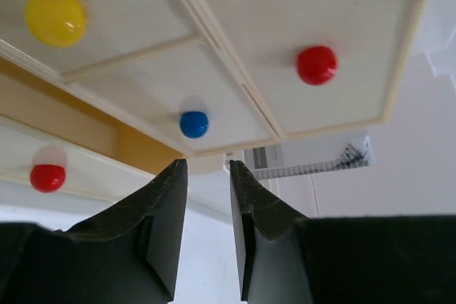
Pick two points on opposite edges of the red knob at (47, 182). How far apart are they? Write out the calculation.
Real size ≈ 1.6 cm
Edges: (47, 165), (47, 192)
Size in the image = 192 − 165 = 27 px
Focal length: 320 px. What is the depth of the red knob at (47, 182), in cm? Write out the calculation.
Distance = focal length × real size / size in the image = 320 × 1.6 / 27 = 19.0 cm
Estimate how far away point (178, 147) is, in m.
0.26
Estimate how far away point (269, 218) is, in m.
0.08
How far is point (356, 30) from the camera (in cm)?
13.2
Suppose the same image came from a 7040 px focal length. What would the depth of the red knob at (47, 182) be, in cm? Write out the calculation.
Distance = focal length × real size / size in the image = 7040 × 1.6 / 27 = 417.2 cm
